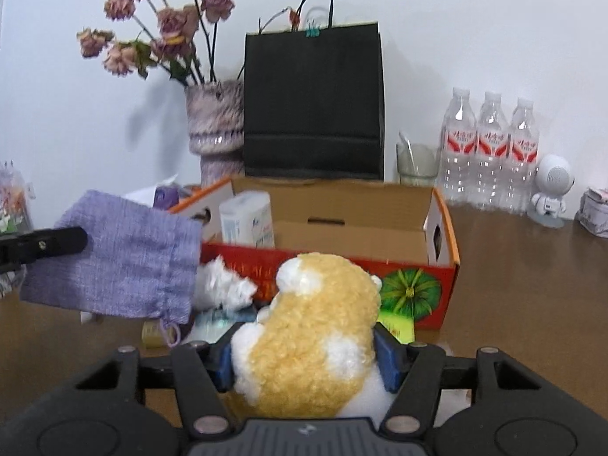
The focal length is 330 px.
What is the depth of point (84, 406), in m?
0.05
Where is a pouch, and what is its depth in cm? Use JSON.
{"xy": [127, 260], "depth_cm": 20.3}
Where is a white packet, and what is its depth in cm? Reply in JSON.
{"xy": [248, 219], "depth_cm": 35.0}
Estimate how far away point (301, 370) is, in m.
0.10
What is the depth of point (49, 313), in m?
0.31
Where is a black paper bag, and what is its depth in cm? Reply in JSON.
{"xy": [314, 102], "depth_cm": 51.5}
